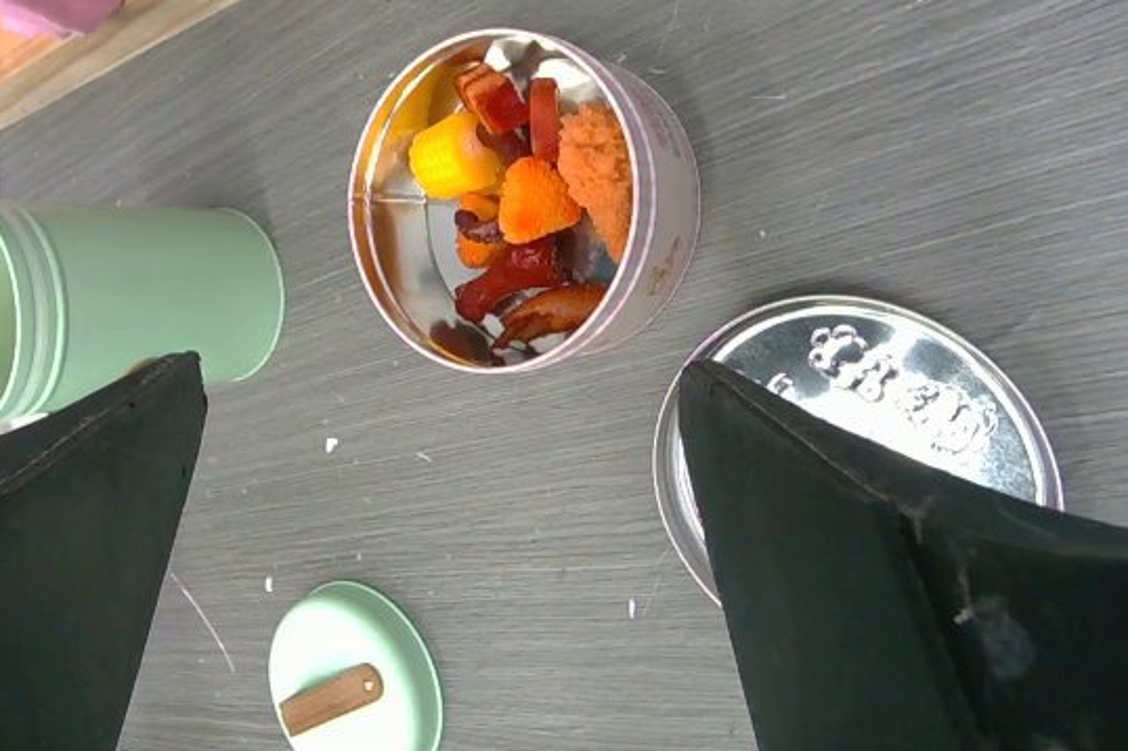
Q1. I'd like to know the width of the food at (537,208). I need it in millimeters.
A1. I'd put it at 28 mm.

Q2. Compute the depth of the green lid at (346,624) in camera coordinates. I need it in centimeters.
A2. Maybe 43 cm.

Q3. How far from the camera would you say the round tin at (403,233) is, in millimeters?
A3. 385 mm or so.

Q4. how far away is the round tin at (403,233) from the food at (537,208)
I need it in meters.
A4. roughly 0.08 m

